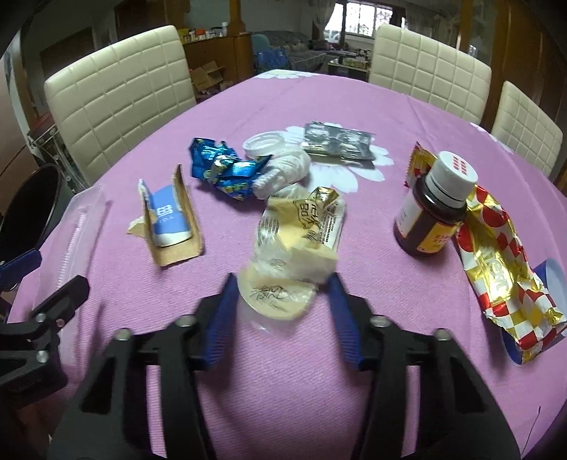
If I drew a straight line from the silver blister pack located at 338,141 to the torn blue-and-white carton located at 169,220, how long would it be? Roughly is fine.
18 centimetres.
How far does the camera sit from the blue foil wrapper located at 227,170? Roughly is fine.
16 centimetres.
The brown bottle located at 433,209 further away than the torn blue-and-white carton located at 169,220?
No.
